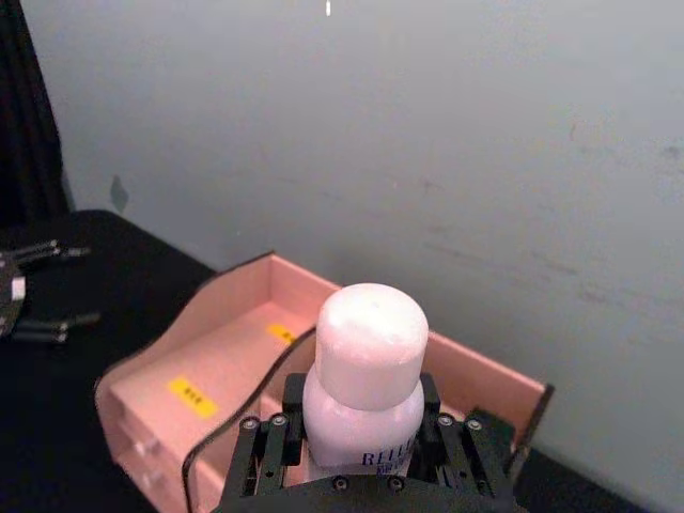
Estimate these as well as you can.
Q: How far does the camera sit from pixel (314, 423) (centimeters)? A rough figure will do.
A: 13 centimeters.
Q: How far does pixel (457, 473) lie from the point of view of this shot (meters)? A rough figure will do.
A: 0.12 meters.
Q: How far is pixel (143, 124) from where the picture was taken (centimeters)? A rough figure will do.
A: 66 centimeters.
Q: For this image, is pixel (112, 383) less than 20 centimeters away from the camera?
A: No.
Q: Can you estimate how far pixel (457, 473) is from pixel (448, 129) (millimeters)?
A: 307 millimeters.
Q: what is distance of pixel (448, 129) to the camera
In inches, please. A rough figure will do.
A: 14 inches.
